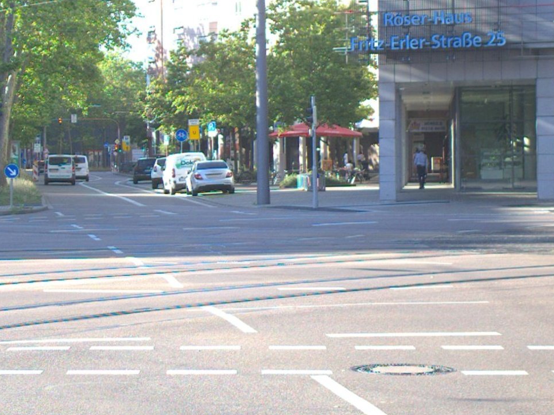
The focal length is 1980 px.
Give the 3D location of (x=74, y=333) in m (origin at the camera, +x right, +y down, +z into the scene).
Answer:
(-1.82, 1.13, 17.68)

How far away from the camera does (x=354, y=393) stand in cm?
1307

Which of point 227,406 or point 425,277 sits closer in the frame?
point 227,406

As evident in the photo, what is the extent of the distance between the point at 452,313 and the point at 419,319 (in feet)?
2.32

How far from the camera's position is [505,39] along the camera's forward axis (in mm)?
62308

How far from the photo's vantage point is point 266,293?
22721 mm

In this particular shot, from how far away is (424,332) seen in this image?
17.6m

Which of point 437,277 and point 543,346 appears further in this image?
point 437,277

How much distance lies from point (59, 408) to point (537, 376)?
3.76 metres

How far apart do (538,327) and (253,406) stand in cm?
615

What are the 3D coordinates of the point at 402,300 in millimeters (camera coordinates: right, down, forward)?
(1326, 981, 21132)

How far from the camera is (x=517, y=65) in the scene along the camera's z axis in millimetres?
63616

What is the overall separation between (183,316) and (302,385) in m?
6.29

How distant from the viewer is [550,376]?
46.6 feet

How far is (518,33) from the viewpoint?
6208 centimetres

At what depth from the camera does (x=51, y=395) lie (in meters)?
12.9

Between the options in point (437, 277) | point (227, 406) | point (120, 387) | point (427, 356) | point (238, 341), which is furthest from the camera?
point (437, 277)

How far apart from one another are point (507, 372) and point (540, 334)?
301 centimetres

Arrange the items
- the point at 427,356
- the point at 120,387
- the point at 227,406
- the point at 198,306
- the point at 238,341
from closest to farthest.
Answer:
the point at 227,406 < the point at 120,387 < the point at 427,356 < the point at 238,341 < the point at 198,306

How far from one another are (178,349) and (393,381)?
2708 millimetres

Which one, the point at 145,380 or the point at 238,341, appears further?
the point at 238,341

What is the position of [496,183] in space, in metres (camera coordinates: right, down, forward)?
(7.61, -0.81, 69.18)

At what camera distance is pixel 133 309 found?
20.5m
